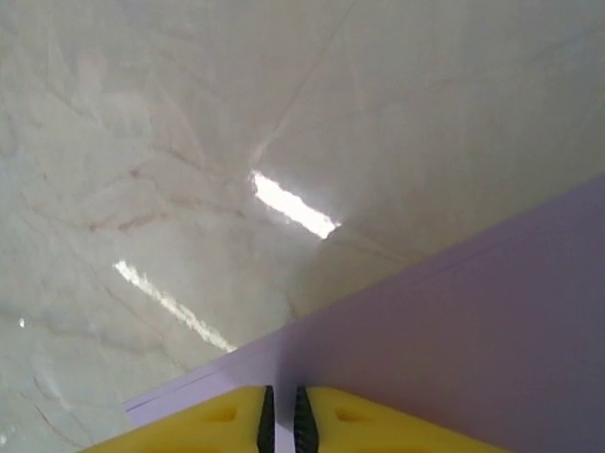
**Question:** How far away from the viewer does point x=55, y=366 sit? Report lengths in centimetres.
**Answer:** About 12.8 cm

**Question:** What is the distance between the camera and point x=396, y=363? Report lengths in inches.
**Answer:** About 3.2 in

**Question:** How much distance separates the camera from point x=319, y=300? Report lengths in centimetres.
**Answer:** About 8.5 cm

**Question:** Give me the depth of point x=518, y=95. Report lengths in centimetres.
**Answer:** About 6.2 cm

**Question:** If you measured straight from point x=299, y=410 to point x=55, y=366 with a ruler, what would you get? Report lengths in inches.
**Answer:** About 2.8 in

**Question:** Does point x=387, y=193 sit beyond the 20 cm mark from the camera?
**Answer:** No

